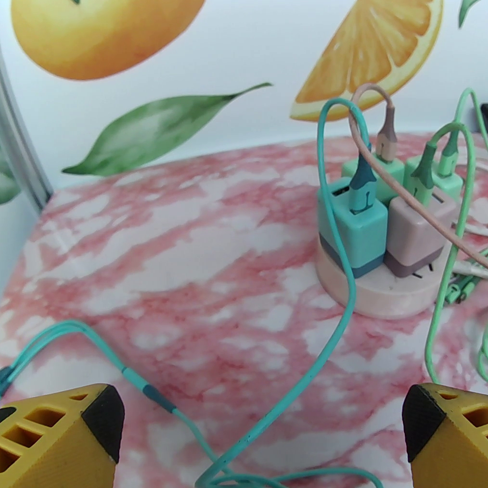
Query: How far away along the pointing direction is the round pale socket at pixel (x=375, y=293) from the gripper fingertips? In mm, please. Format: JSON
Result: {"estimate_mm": 90}
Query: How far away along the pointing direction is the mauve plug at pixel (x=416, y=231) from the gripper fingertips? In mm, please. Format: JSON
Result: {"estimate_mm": 79}
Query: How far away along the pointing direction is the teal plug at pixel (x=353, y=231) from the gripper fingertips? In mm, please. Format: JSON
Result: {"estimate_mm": 83}
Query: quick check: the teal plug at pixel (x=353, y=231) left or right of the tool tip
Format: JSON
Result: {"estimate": "right"}
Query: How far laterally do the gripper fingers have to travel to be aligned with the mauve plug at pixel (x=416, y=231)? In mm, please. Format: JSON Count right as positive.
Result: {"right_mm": 91}
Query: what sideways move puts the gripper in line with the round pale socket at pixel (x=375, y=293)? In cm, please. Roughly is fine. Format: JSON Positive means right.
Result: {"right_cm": 8}
